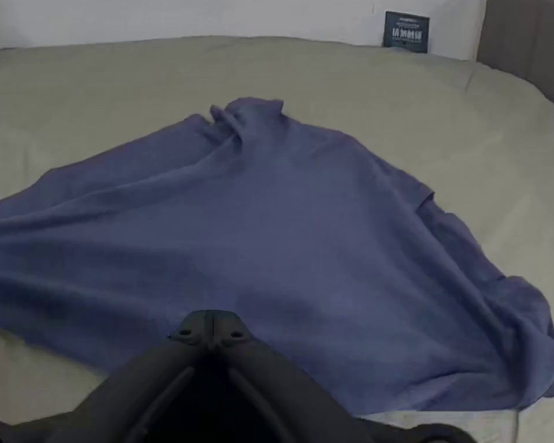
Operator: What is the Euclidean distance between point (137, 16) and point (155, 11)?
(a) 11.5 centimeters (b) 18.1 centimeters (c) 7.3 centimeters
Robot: c
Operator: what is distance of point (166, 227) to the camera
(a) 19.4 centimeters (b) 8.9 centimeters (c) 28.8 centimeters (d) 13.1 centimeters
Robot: c
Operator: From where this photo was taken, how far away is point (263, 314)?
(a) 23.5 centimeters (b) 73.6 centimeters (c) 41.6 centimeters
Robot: a
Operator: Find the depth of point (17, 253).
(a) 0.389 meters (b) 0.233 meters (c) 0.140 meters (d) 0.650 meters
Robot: b
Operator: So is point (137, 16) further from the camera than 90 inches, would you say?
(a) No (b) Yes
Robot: a
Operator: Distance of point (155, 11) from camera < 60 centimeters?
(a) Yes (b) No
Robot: b
